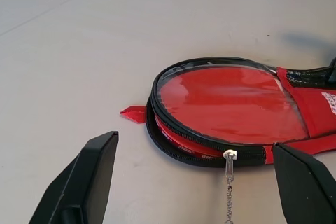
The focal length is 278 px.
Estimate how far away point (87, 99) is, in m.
0.311
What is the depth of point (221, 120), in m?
0.275
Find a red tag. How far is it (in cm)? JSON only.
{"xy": [134, 113], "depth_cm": 28.7}
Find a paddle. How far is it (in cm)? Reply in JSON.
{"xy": [229, 100], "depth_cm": 29.5}
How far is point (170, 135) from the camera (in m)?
0.247
